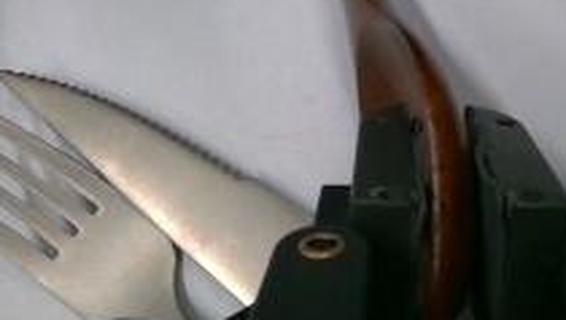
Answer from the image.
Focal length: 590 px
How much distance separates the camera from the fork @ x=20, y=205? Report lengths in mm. 146 millimetres
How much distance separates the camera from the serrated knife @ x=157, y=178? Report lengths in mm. 136 millimetres
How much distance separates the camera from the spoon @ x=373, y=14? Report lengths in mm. 114 millimetres
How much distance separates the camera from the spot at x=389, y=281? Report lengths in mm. 74 millimetres
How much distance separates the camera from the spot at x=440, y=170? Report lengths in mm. 81 millimetres
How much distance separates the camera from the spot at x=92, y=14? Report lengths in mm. 162 millimetres
